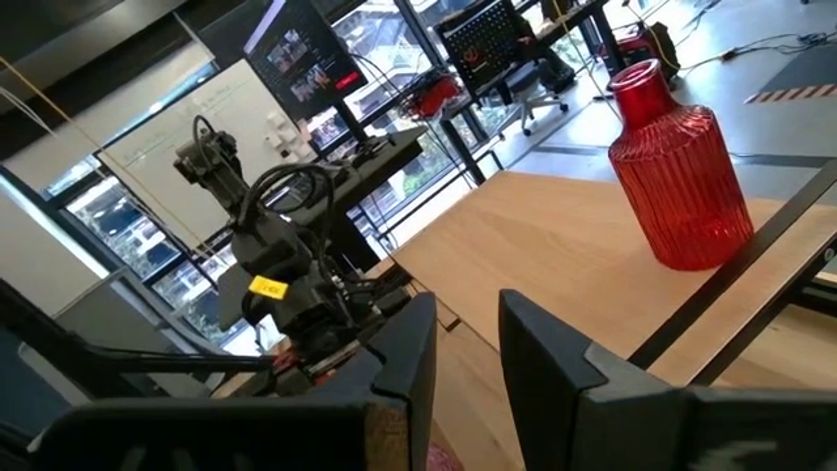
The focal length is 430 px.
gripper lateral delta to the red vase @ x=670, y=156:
12.2 cm to the right
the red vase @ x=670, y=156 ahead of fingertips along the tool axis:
13.6 cm
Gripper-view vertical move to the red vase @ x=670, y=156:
Up
